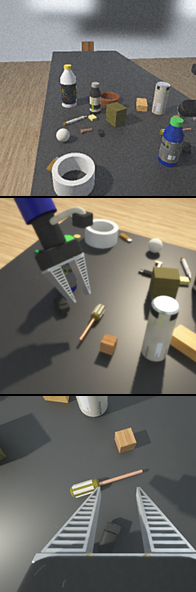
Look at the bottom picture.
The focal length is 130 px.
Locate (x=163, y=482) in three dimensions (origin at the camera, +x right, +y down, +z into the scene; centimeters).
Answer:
(11.8, -2.2, 22.3)

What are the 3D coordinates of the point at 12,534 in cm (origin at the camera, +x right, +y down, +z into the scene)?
(-13.3, 6.4, 24.4)

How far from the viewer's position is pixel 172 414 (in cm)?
22.9

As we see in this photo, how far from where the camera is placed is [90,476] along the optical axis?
237 millimetres

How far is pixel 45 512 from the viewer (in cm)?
24.1

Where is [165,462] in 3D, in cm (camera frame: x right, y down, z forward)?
(12.4, -5.8, 22.5)

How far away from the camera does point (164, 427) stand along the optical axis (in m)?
0.229

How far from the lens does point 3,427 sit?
0.259 m

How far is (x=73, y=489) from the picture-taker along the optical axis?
0.218 meters

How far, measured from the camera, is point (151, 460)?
228mm

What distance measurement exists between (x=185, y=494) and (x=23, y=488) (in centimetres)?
28.0

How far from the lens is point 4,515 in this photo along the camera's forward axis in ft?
0.812

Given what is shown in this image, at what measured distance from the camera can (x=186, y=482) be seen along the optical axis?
0.218 metres
